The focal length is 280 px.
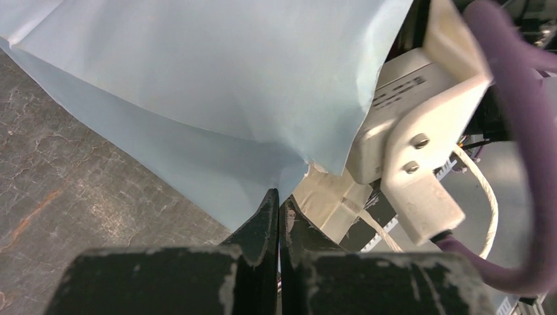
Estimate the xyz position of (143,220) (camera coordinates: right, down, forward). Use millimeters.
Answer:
(-149, 67, 302)

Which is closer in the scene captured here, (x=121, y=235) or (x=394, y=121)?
(x=394, y=121)

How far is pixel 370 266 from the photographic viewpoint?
3.2cm

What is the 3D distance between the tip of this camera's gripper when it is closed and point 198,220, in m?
0.209

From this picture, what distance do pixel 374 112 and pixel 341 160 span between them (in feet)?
0.074

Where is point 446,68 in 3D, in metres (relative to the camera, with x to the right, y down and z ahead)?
(0.056, -0.031, 0.097)

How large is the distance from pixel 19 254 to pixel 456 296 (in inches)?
13.83

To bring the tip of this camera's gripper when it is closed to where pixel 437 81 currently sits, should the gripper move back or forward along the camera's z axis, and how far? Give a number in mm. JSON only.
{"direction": "back", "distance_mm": 54}

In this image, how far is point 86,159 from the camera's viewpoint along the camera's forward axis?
0.915 ft

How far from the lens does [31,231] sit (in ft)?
0.853

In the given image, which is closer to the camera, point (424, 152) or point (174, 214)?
point (424, 152)

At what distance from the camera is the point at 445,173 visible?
1.714 feet

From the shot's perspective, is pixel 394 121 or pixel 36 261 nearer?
pixel 394 121

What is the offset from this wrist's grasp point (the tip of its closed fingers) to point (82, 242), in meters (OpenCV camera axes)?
(-0.196, 0.064, 0.128)

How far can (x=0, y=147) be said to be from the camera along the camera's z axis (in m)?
0.251

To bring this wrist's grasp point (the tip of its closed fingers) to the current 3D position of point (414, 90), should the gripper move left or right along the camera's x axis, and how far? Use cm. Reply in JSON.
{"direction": "right", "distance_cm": 4.7}

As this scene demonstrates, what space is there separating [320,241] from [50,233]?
300mm

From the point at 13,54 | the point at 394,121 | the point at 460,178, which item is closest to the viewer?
the point at 394,121

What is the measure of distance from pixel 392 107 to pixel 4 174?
0.327 metres

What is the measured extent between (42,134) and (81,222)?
91 mm

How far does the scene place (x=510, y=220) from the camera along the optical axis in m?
0.621

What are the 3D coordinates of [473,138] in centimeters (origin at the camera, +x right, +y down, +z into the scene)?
(35.9, -3.8, 53.2)

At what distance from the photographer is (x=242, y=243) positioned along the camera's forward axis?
0.259 ft

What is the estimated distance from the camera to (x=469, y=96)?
9.1cm

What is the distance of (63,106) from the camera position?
0.265 metres

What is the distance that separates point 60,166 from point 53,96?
0.066 metres

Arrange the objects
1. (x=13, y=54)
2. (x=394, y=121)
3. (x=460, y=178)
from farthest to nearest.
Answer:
(x=460, y=178), (x=13, y=54), (x=394, y=121)
